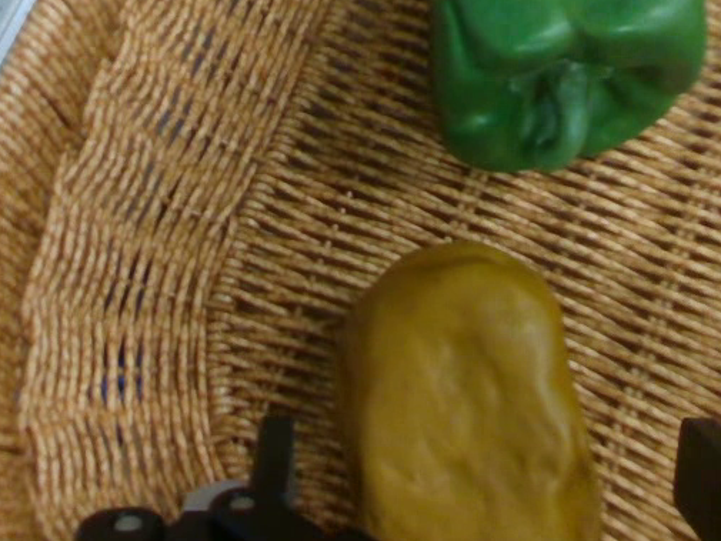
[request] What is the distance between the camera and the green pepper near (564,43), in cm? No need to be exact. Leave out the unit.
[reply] 19
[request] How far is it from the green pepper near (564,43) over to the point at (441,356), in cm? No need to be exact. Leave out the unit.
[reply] 7
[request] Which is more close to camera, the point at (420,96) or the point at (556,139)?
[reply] point at (556,139)
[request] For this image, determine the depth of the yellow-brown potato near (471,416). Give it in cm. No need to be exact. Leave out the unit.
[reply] 19
